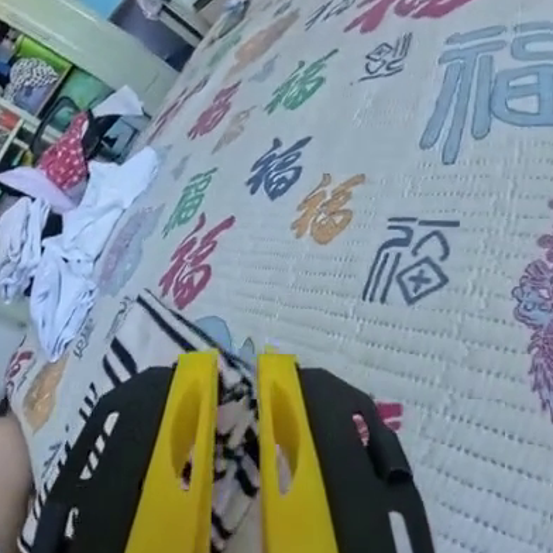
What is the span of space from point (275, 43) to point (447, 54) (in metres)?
0.401

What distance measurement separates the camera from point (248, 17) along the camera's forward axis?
0.894 meters

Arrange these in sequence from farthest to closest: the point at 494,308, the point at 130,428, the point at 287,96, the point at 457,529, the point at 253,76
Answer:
the point at 253,76
the point at 287,96
the point at 494,308
the point at 457,529
the point at 130,428

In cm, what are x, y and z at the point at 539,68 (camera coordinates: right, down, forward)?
(18.4, -15.4, 23.3)

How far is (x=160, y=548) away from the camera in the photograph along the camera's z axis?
56 mm

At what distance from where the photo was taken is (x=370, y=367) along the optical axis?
218mm

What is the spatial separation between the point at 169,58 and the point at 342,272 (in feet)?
9.147

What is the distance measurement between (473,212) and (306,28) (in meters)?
0.476

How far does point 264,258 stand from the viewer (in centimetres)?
33.6

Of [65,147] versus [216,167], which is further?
[65,147]

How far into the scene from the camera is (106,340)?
49.6 centimetres

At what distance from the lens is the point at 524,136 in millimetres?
220

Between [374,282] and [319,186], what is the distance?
0.397ft

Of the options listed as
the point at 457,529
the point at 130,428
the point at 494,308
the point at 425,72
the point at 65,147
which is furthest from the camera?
the point at 65,147

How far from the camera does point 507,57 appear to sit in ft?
0.850

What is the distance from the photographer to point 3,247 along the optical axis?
743 millimetres

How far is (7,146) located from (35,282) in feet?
6.165

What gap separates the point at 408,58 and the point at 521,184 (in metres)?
0.197

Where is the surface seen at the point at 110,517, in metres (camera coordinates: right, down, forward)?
(-0.031, 0.044, 0.060)

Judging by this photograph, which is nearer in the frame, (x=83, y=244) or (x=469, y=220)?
(x=469, y=220)

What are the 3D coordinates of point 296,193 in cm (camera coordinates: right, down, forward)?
(1.8, -7.3, 35.1)

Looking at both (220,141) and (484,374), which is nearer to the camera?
(484,374)

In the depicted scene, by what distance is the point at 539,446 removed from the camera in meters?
0.139
